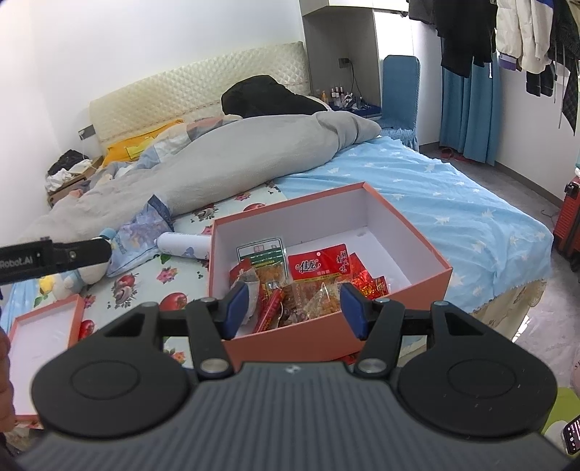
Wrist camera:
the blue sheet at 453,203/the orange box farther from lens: the blue sheet
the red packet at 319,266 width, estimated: 43 mm
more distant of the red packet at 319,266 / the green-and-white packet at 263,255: the green-and-white packet
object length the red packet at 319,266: 98 mm
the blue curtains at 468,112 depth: 1837 mm
